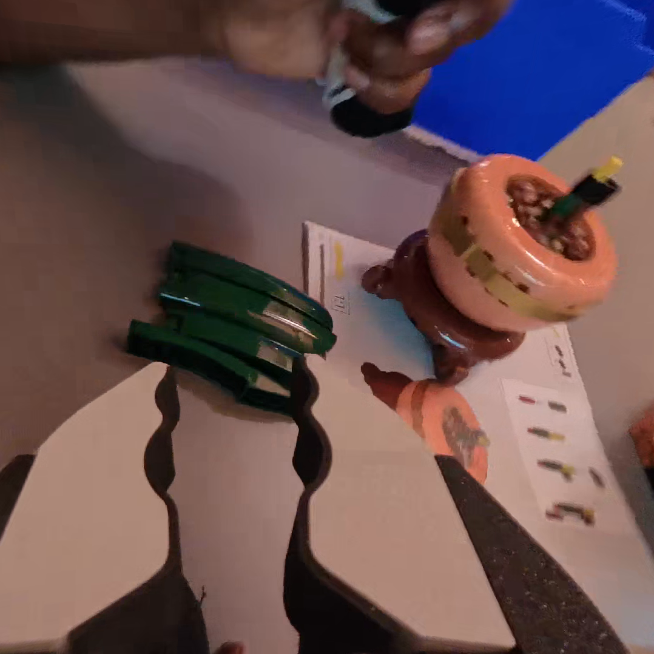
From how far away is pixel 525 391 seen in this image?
288 mm

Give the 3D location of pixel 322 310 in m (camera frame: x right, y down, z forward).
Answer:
(-0.005, -0.006, 0.239)

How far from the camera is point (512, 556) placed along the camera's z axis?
75 mm

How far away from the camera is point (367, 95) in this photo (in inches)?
8.25

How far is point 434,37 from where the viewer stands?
175mm

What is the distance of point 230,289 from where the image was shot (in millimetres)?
213

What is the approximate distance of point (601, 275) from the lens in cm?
23.0

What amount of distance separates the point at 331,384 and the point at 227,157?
202mm

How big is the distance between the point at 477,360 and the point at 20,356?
8.02 inches

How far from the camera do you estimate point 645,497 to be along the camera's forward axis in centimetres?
28.7

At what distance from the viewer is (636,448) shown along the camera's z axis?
30.6 cm

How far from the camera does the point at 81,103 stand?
250 mm

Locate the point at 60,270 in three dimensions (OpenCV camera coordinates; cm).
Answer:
(-11.1, -2.3, 19.2)

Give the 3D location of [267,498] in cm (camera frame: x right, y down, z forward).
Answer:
(-2.4, 6.7, 18.1)

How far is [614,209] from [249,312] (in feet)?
1.211

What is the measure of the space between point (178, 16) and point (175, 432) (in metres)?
0.169
